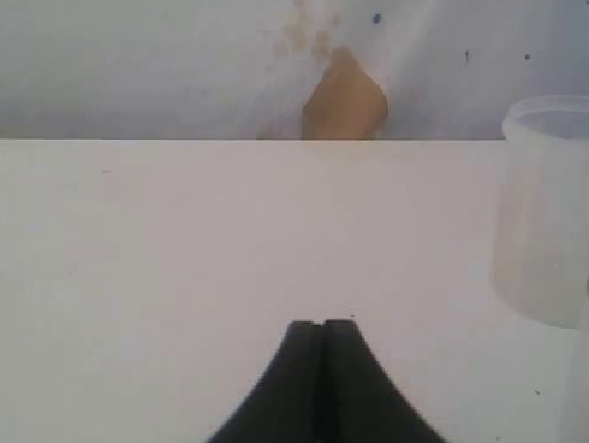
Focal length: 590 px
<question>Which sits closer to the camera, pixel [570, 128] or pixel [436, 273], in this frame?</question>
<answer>Pixel [570, 128]</answer>
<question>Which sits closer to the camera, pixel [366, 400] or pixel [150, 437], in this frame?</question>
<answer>Pixel [366, 400]</answer>
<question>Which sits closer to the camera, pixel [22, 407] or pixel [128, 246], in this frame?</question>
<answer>Pixel [22, 407]</answer>
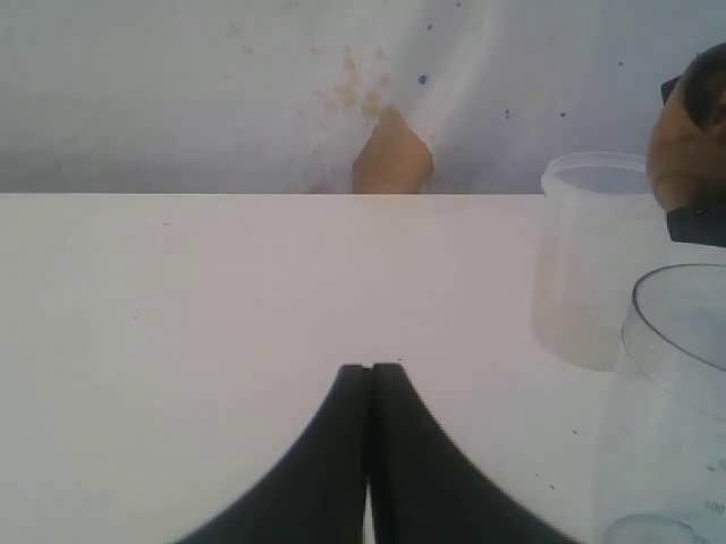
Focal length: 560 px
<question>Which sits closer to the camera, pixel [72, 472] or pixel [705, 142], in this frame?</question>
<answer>Pixel [705, 142]</answer>
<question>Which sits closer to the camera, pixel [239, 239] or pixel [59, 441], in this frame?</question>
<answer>Pixel [59, 441]</answer>
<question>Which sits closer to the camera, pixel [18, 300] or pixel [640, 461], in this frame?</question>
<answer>Pixel [640, 461]</answer>
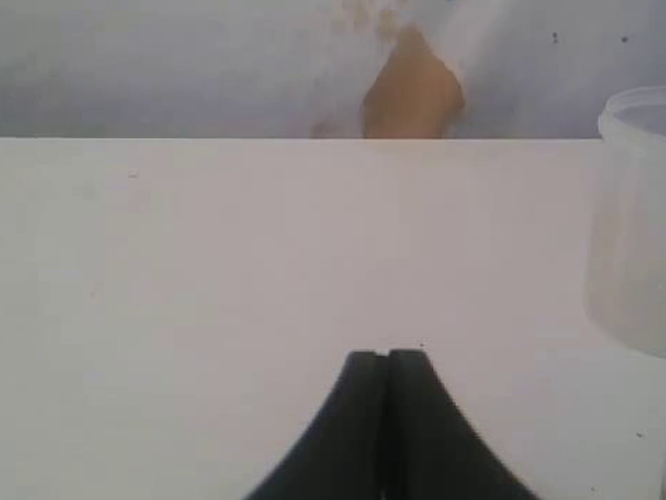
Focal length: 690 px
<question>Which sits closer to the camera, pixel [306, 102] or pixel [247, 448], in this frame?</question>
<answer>Pixel [247, 448]</answer>
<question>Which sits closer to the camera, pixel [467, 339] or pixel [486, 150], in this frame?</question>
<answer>Pixel [467, 339]</answer>
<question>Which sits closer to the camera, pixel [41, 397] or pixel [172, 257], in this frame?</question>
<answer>Pixel [41, 397]</answer>
